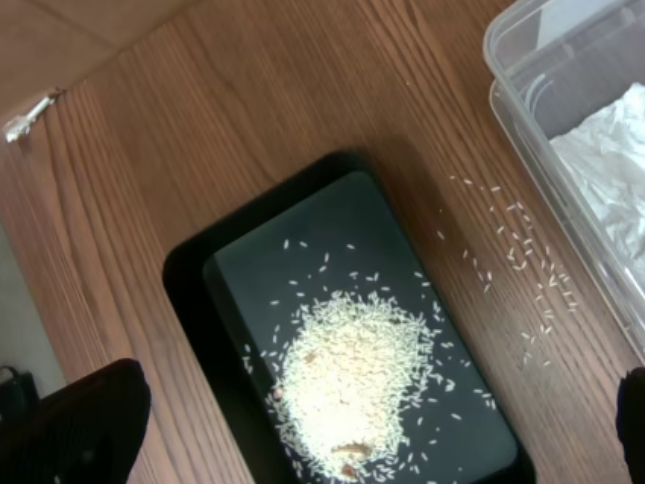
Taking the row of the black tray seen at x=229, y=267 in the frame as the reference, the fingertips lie below it.
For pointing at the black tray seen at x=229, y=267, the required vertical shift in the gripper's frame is down.
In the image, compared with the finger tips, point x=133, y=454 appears lower.
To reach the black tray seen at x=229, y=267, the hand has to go left.
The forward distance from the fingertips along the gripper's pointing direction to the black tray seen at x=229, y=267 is 28 cm.
